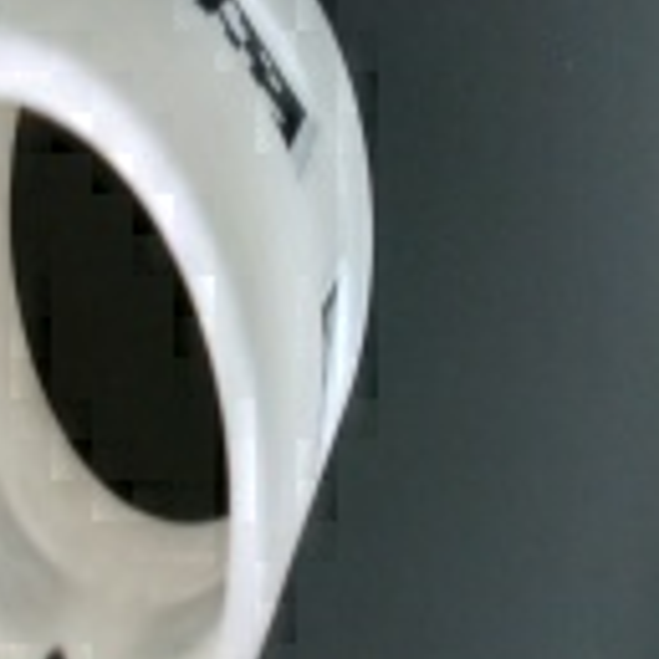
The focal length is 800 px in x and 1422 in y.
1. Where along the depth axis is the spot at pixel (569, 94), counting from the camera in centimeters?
Roughly 18.6cm from the viewpoint.
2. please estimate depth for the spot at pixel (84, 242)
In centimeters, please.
Estimated at 19.5cm.
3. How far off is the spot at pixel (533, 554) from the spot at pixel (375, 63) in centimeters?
approx 7.9cm
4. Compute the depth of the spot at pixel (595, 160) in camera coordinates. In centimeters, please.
18.8cm, roughly.
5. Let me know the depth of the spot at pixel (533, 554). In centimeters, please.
The camera is 20.1cm from the spot at pixel (533, 554).
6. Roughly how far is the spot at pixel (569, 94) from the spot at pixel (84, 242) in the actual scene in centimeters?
They're about 11.6cm apart.
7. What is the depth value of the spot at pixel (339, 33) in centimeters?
Roughly 18.7cm from the viewpoint.
